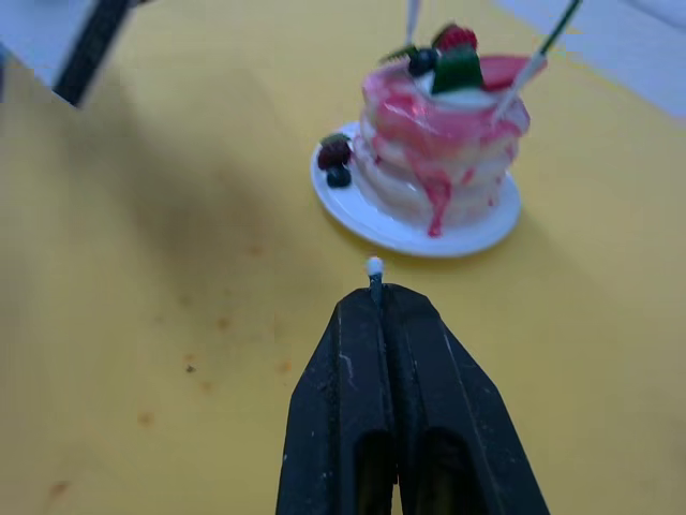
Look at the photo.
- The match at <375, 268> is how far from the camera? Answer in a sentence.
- It's about 10.7 cm away.
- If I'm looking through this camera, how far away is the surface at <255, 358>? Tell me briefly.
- 17.7 cm or so.
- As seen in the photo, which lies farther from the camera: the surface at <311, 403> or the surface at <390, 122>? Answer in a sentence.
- The more distant is the surface at <390, 122>.
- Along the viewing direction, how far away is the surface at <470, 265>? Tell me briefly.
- Somewhere near 22.5 cm.
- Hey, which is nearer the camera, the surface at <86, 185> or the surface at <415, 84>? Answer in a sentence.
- The surface at <415, 84> is the nearer one.
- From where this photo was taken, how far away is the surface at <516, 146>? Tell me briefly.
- Approximately 20.6 cm.
